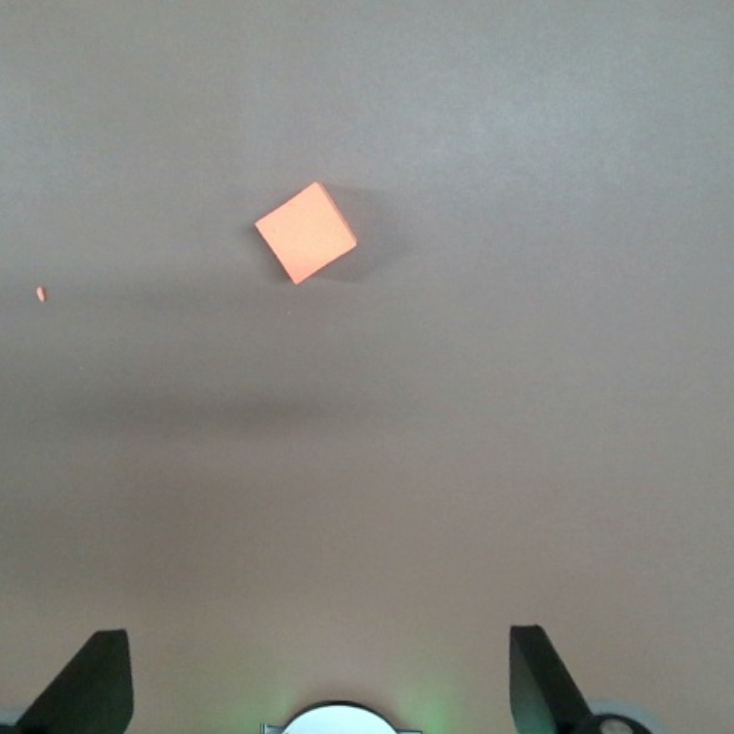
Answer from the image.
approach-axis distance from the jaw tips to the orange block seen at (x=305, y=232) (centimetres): 38.3
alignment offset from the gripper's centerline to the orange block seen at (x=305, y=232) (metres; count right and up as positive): [-0.033, 0.155]
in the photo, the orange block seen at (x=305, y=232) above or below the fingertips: above
